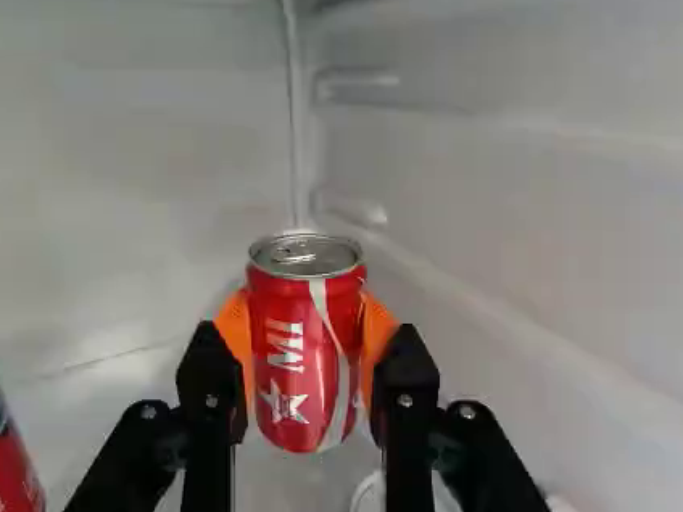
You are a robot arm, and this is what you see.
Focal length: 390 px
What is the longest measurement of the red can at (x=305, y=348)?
3.3 inches

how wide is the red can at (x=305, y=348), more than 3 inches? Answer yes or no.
no

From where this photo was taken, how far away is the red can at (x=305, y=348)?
5.2 inches

